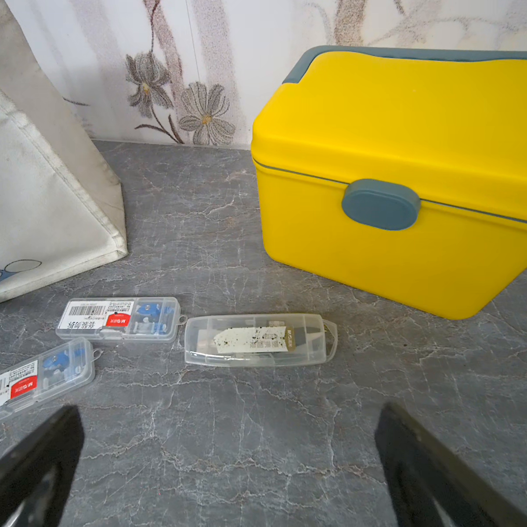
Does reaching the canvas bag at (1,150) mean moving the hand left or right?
Left, no doubt.

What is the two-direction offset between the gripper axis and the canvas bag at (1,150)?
The gripper should go 7.4 in to the left and 2.0 in up.

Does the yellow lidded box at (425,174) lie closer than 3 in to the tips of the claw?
Nope.

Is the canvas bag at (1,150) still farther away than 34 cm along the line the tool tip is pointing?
Nope.

